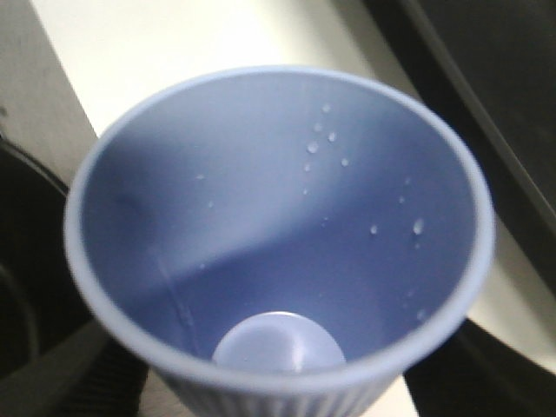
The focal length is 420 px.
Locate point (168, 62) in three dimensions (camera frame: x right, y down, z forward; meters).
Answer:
(-0.104, -0.128, 0.397)

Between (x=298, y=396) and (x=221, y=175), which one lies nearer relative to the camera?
(x=298, y=396)

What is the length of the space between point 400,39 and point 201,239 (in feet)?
0.58

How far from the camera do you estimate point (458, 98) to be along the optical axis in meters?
0.24

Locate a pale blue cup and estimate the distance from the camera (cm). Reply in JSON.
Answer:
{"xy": [278, 226], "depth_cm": 15.8}

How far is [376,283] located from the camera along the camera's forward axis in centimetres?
13.6

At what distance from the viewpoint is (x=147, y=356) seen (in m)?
0.06

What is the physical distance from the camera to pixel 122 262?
0.11 metres

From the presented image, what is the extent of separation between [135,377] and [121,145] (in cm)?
5.5

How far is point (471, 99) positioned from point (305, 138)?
15.0 centimetres

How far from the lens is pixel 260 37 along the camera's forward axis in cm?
35.5

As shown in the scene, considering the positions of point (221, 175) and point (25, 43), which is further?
point (25, 43)

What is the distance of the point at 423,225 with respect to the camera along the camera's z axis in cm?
10.9

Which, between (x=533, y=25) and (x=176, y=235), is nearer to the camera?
(x=176, y=235)

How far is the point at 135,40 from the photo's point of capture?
40.7cm

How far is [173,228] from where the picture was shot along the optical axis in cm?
13.5

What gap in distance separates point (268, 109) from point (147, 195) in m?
0.05

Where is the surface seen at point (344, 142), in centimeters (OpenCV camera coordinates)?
(1.9, -1.8, 13.1)
